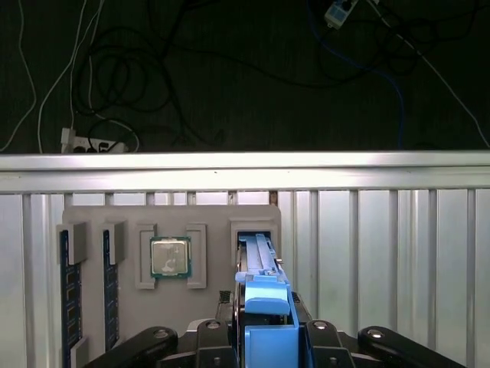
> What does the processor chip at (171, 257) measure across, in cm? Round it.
approx. 4 centimeters
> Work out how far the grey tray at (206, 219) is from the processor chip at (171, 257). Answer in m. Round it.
approx. 0.05 meters
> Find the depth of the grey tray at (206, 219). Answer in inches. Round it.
approx. 11 inches
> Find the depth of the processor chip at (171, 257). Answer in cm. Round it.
approx. 28 centimeters
